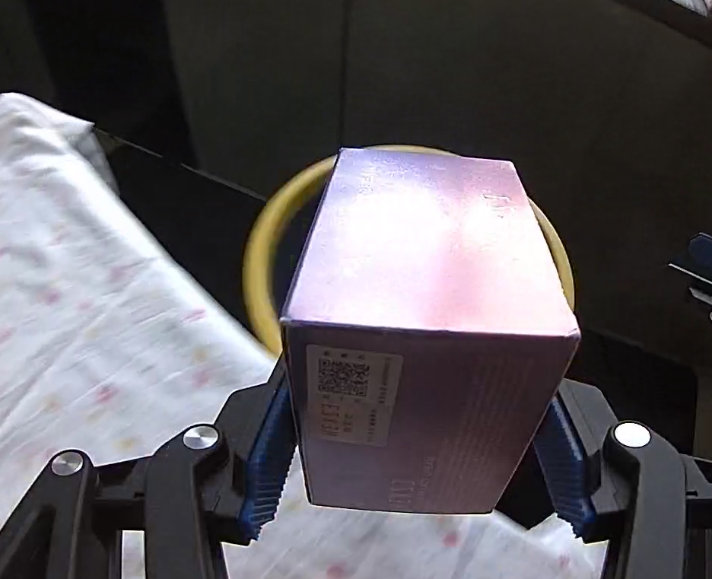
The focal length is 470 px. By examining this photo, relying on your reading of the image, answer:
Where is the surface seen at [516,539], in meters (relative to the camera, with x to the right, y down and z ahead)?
(0.073, 0.124, 0.195)

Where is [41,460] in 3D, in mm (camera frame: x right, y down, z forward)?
(-170, 96, 198)

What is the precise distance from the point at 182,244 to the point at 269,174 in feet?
0.900

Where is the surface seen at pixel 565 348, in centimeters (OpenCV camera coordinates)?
(3.6, 1.1, 7.4)

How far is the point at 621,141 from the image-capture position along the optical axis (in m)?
0.561

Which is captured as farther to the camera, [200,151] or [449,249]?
[200,151]

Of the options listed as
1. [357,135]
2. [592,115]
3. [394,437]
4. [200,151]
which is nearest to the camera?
[394,437]

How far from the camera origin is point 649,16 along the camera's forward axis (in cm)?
40.1

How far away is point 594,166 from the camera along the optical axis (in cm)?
62.0

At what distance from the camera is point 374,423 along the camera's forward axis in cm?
9.2

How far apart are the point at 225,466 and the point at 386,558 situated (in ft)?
0.497

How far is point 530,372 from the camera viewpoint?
0.078 meters

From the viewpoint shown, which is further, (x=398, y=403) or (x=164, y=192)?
(x=164, y=192)

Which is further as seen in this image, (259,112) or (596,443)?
(259,112)

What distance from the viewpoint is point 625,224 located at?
675 mm

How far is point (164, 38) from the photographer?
2.578 feet

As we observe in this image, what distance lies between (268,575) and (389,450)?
0.139 metres

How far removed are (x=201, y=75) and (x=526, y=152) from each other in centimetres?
63.9

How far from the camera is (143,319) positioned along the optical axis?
0.800ft

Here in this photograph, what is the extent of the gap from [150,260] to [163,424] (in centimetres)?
10.0

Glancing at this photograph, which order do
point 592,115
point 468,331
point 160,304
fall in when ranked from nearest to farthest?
1. point 468,331
2. point 160,304
3. point 592,115

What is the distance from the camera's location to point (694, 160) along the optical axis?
519mm

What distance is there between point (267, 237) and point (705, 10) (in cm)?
55.6
